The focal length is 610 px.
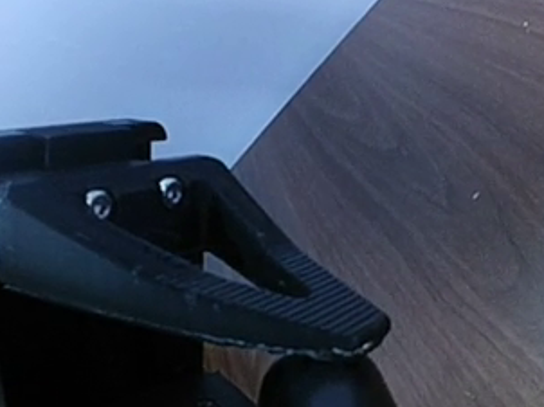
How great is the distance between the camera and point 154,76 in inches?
27.99

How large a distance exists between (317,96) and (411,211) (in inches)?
10.64

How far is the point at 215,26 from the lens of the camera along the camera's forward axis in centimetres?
69.9

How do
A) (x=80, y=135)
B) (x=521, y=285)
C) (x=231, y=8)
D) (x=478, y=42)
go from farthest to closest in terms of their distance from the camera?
(x=231, y=8) → (x=478, y=42) → (x=521, y=285) → (x=80, y=135)

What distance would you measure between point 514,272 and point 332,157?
0.256 m

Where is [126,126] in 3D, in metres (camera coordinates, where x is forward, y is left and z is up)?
(0.164, 0.040, 0.021)

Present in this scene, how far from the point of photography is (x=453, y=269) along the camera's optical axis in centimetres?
34.1

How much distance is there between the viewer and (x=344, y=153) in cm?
51.9

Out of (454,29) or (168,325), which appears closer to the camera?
(168,325)

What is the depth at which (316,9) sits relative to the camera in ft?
2.333

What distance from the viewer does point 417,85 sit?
493 millimetres

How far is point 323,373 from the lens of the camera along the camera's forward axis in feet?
0.318

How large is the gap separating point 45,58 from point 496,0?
1.636 feet

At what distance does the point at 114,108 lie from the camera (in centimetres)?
71.4

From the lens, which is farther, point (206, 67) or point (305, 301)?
point (206, 67)

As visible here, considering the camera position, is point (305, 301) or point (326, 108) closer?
point (305, 301)

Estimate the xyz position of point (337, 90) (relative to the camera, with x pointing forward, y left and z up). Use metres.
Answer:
(0.607, -0.066, 0.113)

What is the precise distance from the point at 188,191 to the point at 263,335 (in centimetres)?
5.3

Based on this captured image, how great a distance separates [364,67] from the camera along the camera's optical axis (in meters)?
0.586

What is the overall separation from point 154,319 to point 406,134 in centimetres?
38.3

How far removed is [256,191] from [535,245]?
358 mm

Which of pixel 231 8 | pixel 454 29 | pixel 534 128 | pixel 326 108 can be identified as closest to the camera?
pixel 534 128

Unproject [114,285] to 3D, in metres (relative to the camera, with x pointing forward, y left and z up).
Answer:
(0.107, 0.028, -0.015)
